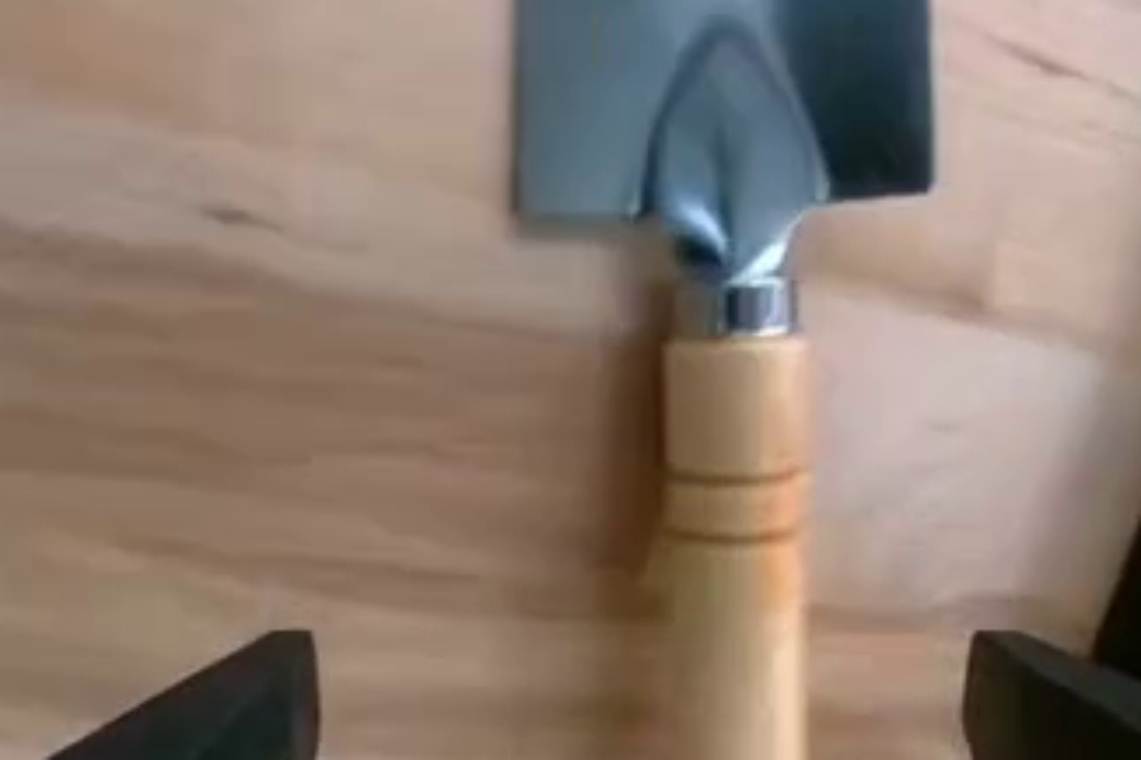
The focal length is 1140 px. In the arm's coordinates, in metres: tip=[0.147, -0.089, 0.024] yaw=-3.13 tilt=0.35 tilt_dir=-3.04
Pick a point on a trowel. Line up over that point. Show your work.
Trowel: pixel (729, 372)
Going straight down, the gripper lands at: (537, 530)
Gap right in the image ~ 0.018 m
Gap up in the image ~ 0.022 m
Image right, in the arm's axes = (cos(yaw), sin(yaw)) = (cos(-3.13), sin(-3.13)) = (-1.000, -0.012)
Image up, in the arm's axes = (-sin(yaw), cos(yaw)) = (0.012, -1.000)
Move = gap right * image right + gap up * image up = 0.018 * (-1.000, -0.012) + 0.022 * (0.012, -1.000) = (-0.018, -0.022) m
Goal = tip + move = (0.147, -0.089) + (-0.018, -0.022) = (0.129, -0.111) m
Length of the move = sqrt((-0.018)**2 + (-0.022)**2) = 0.028 m
Lined up before the move (within 0.02 m)? 0.028 >= 0.02, so no
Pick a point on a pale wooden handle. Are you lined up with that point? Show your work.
Pale wooden handle: pixel (736, 670)
Going straight down, the gripper lands at: (537, 530)
Gap right in the image ~ 0.019 m
Gap up in the image ~ -0.014 m
Image right, in the arm's axes = (cos(yaw), sin(yaw)) = (cos(-3.13), sin(-3.13)) = (-1.000, -0.012)
Image up, in the arm's axes = (-sin(yaw), cos(yaw)) = (0.012, -1.000)
Move = gap right * image right + gap up * image up = 0.019 * (-1.000, -0.012) + (-0.014) * (0.012, -1.000) = (-0.019, 0.014) m
Goal = tip + move = (0.147, -0.089) + (-0.019, 0.014) = (0.128, -0.075) m
Length of the move = sqrt((-0.019)**2 + 0.014**2) = 0.024 m
Lined up (within 0.02 m)? 0.024 >= 0.02, so no
